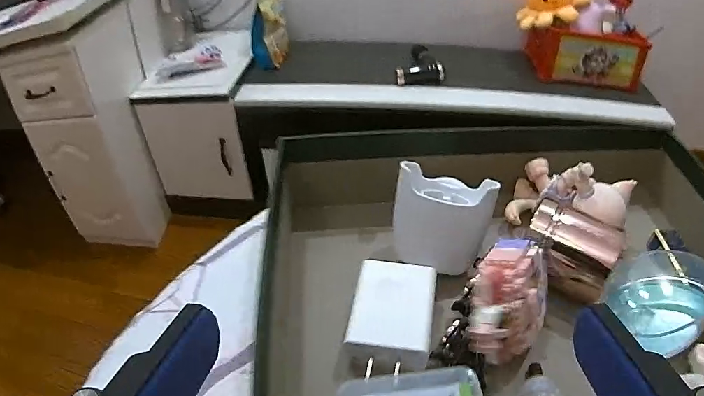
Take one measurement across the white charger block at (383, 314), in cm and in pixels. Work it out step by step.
Physical size ~ 3.8 cm
Endpoints: (351, 310), (431, 320)
Size in the image = sqrt((431 - 351)**2 + (320 - 310)**2) = 81 px
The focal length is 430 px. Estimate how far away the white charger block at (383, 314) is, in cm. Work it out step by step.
Depth = focal length * physical size / size in the image = 430 * 3.8 / 81 = 20.2 cm
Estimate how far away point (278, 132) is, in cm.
105.3
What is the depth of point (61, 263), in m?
1.045
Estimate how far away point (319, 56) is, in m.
1.172
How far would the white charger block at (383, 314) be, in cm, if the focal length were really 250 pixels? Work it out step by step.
Depth = focal length * physical size / size in the image = 250 * 3.8 / 81 = 11.7 cm
